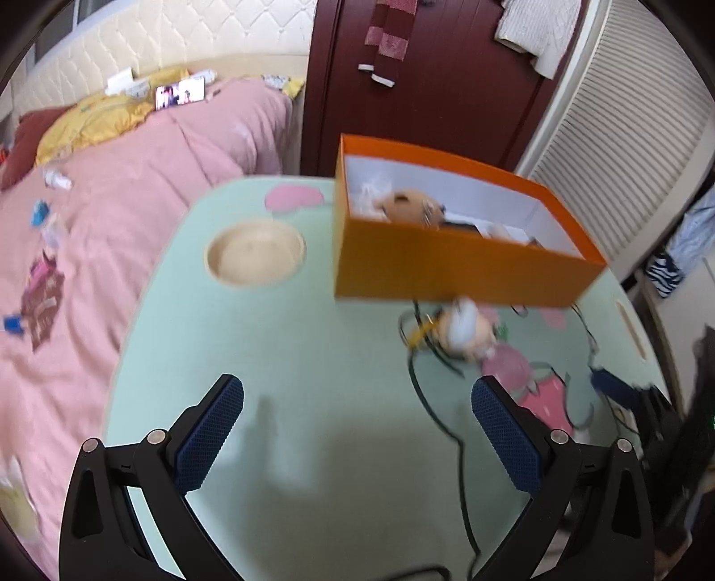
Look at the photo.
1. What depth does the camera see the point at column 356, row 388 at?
approx. 5.9 inches
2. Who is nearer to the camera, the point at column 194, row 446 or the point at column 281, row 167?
the point at column 194, row 446
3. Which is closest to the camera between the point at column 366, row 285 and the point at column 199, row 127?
the point at column 366, row 285
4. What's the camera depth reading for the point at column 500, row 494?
approx. 4.5 inches
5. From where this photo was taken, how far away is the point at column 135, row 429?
approx. 4.2 inches
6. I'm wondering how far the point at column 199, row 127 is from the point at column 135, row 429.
approx. 20.6 inches
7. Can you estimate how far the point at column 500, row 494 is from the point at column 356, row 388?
approx. 4.4 inches
